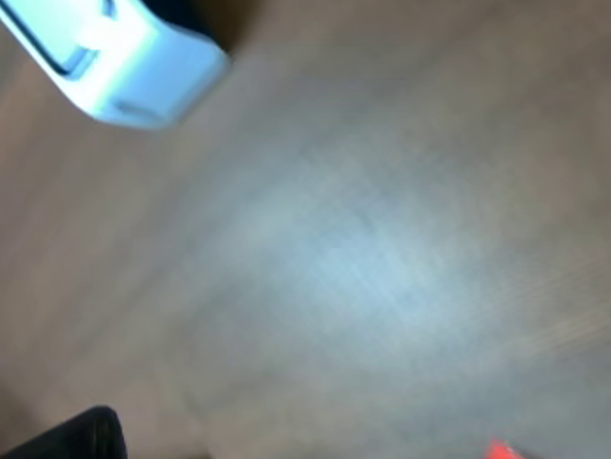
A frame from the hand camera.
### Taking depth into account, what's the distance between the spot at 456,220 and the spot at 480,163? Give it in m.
I get 0.032 metres.

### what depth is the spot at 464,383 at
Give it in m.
Its depth is about 0.297 metres.

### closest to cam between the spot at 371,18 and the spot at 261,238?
The spot at 371,18 is closer.

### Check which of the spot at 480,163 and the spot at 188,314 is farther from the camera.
The farther one is the spot at 188,314.

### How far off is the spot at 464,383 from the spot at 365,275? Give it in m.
About 0.081 metres, straight-line.

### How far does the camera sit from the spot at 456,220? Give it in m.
About 0.286 metres.

